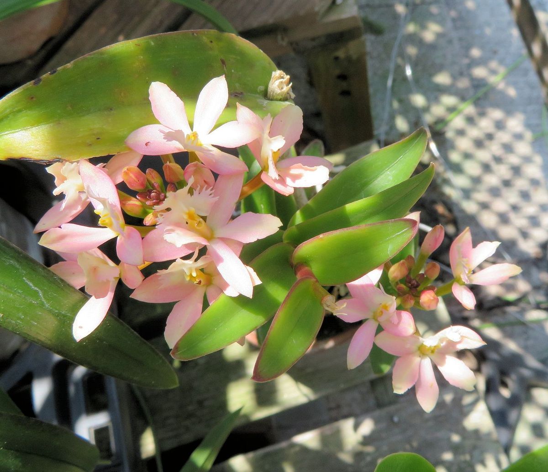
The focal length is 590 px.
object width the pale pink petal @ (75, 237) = 10 mm
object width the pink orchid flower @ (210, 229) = 42 mm
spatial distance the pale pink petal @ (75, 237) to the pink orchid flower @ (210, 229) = 50 mm
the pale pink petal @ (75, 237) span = 29 mm
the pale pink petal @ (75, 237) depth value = 218 mm
